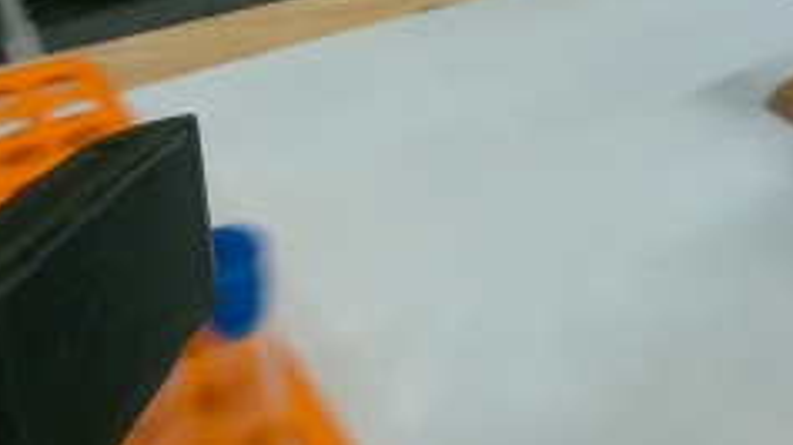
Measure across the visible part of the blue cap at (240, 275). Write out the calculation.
True span ~ 2.3 cm
Edge pixels: (240, 225), (240, 336)
Span in the image = 336 - 225 = 111 px
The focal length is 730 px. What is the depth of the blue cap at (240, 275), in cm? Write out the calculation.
Depth = focal length * true span / span in the image = 730 * 2.3 / 111 = 15.1 cm
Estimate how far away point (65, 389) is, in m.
0.06
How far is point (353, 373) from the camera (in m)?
0.25
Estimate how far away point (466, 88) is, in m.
0.41
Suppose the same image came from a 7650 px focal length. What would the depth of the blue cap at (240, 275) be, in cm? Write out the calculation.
Depth = focal length * true span / span in the image = 7650 * 2.3 / 111 = 158.5 cm
